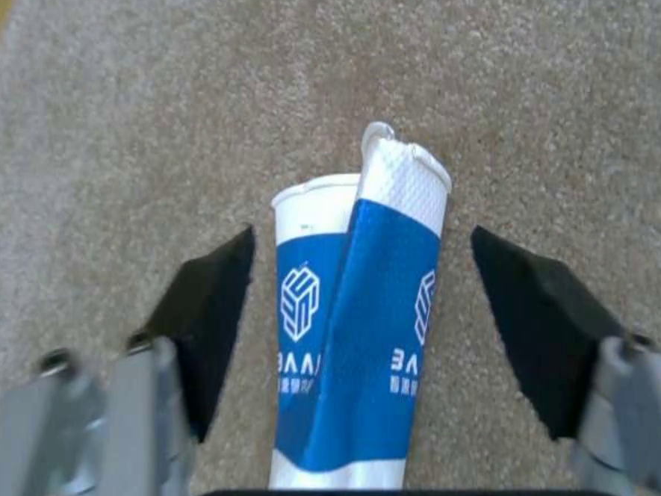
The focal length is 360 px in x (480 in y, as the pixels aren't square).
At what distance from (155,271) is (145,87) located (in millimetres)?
111

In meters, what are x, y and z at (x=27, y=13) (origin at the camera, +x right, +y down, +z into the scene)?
(-0.289, -0.167, 0.349)

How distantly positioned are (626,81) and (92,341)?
0.34m

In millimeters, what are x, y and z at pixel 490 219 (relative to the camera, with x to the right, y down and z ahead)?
(87, -12, 198)

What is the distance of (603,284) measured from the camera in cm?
17.8

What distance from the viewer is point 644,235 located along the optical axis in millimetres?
174

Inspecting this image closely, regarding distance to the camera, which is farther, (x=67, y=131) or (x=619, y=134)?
(x=67, y=131)

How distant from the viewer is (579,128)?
18.9 centimetres

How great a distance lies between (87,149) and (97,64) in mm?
57

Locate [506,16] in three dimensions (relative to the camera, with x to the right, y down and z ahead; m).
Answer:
(0.102, -0.101, 0.209)

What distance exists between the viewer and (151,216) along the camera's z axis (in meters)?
0.25

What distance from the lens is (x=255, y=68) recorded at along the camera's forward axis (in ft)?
0.81

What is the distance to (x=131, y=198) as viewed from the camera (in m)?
0.26

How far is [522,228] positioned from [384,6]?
133 mm

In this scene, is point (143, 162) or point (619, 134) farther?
point (143, 162)

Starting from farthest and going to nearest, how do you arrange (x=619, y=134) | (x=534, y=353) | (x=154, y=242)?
(x=154, y=242), (x=619, y=134), (x=534, y=353)

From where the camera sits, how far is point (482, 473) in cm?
18.7

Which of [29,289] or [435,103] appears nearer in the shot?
[435,103]

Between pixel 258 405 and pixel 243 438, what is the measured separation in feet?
0.05

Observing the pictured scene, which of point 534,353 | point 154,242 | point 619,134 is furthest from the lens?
point 154,242

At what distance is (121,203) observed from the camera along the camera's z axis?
0.27 m

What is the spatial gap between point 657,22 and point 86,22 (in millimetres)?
405

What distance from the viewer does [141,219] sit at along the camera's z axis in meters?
0.26
